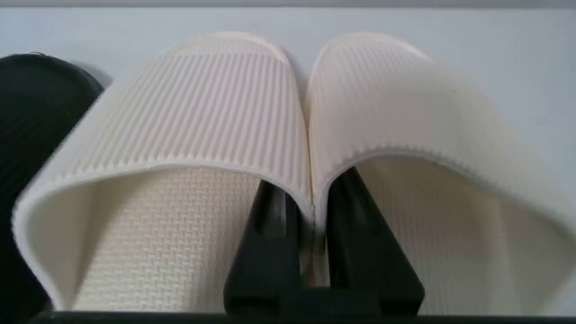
Determine whether the surface at (x=178, y=21) or the surface at (x=223, y=216) is closer to the camera. Use a full sentence.

Out of the surface at (x=178, y=21) and the surface at (x=223, y=216), closest to the camera is the surface at (x=223, y=216).

How far away from the viewer does the surface at (x=311, y=42) sit? In mm, please. No need to be exact. Use a full sentence.

The surface at (x=311, y=42) has a depth from the camera of 251 mm.

Tell me the distance from the camera to the surface at (x=413, y=26). In mm, please. No need to be exact. Use a full sentence.

Seen from the camera, the surface at (x=413, y=26) lies at a depth of 271 mm.

How far is the surface at (x=391, y=21) from where the picture was taken? In mm, please. No need to be exact. Use a full sentence.

From the viewpoint of this photo, the surface at (x=391, y=21) is 269 mm away.

From where this photo was taken, how far away is the surface at (x=115, y=57)? In mm, please. No need to be exact. Use a full sentence.

The surface at (x=115, y=57) has a depth from the camera of 240 mm.

Checking: how far is the surface at (x=121, y=55) from my camera right now? In mm, please. No need to be exact. Use a full sentence.

In this image, the depth of the surface at (x=121, y=55) is roughly 241 mm.

